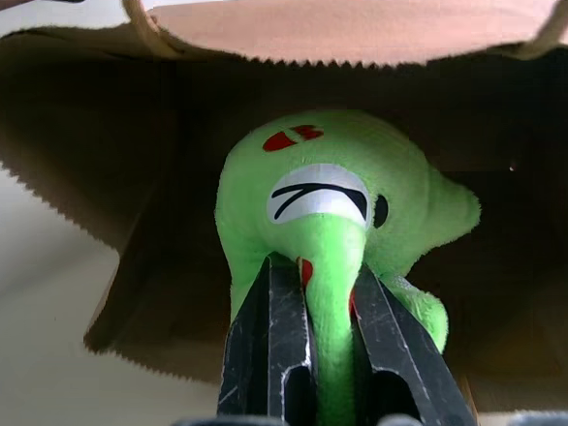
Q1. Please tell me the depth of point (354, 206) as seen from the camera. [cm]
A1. 8.2

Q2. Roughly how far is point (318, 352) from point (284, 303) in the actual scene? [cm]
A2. 1.0

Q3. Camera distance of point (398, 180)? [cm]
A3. 9.9

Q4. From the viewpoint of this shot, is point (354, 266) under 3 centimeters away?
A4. no

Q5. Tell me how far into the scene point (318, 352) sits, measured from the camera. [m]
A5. 0.063

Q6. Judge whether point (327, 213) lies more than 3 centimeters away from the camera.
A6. yes

